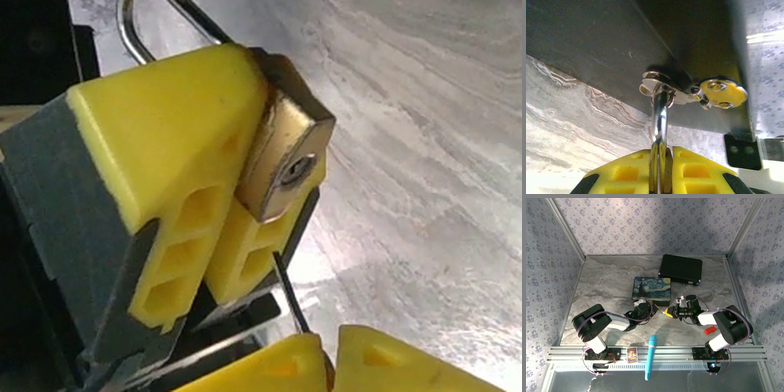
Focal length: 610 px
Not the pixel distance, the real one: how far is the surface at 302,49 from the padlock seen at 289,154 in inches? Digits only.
4.4

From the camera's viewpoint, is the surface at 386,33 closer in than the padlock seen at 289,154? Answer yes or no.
No.

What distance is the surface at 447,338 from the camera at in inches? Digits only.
6.9

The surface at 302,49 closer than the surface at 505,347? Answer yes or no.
No.

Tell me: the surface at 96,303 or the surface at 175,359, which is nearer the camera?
surface at 96,303

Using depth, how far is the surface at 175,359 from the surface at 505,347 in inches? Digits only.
3.4

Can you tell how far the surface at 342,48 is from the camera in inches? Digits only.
7.5

